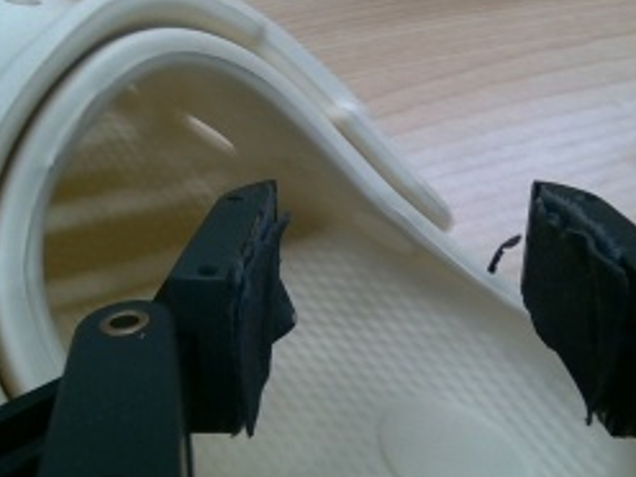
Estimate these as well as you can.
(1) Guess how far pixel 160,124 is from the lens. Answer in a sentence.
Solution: That's 177mm.
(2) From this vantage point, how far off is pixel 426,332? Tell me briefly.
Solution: 170mm, roughly.
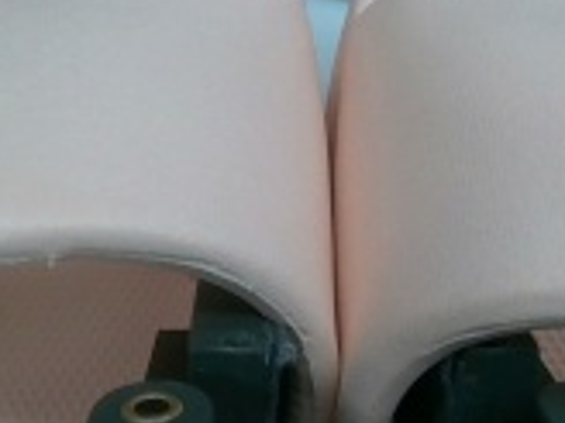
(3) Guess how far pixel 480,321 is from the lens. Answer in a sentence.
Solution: That's 74mm.
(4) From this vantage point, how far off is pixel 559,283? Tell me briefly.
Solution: 72mm, roughly.
